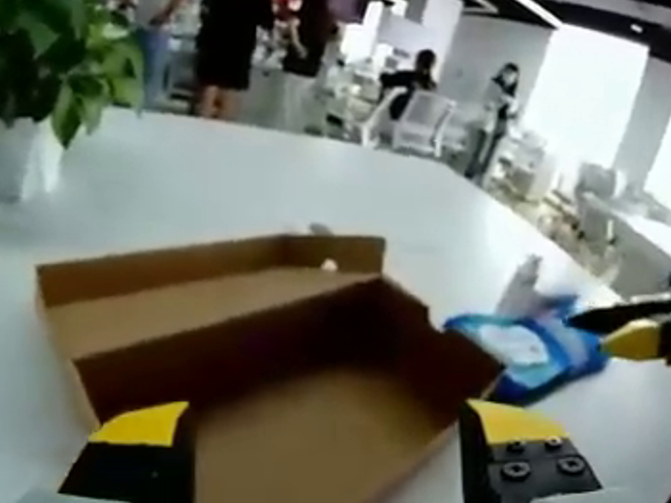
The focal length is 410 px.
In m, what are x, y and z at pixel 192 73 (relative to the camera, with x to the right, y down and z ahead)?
(-1.115, -1.369, 2.784)

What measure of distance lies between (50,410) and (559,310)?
2.035 ft

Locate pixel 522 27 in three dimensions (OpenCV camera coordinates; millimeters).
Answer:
(2902, -3394, 5045)

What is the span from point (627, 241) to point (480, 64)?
4.782m

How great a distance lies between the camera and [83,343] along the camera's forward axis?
0.218 m

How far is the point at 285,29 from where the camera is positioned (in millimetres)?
2663

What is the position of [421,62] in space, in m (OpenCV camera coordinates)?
(0.733, -1.590, 3.101)

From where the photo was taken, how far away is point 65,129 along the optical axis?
0.360 m

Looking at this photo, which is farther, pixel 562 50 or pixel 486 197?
pixel 562 50

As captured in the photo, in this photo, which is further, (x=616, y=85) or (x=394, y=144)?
(x=616, y=85)

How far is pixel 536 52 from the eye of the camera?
4.930m

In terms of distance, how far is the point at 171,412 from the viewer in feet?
0.327

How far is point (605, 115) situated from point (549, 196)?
142.7 cm

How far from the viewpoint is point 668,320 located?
8.51 inches

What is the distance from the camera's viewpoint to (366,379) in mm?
378

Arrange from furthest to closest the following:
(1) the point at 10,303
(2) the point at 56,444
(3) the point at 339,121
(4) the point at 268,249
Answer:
1. (3) the point at 339,121
2. (4) the point at 268,249
3. (1) the point at 10,303
4. (2) the point at 56,444

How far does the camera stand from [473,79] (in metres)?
5.822

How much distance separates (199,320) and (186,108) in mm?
3040

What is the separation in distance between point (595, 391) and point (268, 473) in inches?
17.75

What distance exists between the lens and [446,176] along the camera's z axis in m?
1.216

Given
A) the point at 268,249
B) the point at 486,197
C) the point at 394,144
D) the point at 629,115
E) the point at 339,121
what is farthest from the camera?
the point at 629,115

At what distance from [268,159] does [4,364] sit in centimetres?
70.8

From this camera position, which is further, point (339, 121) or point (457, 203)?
point (339, 121)
